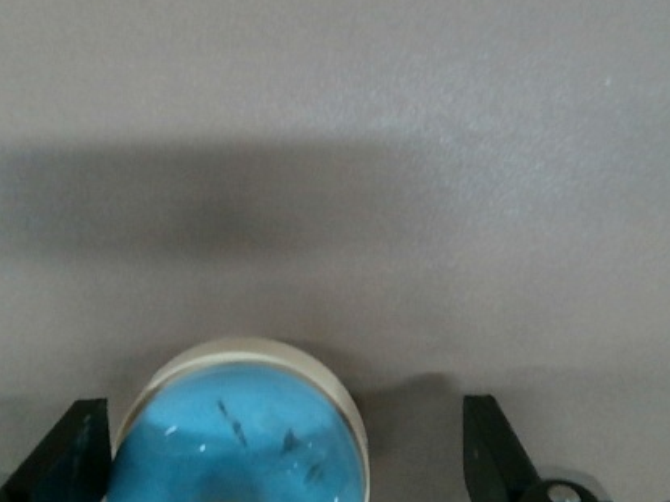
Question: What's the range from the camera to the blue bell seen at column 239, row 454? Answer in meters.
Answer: 0.128m

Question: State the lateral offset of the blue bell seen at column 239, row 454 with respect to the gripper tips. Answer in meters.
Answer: left by 0.007m

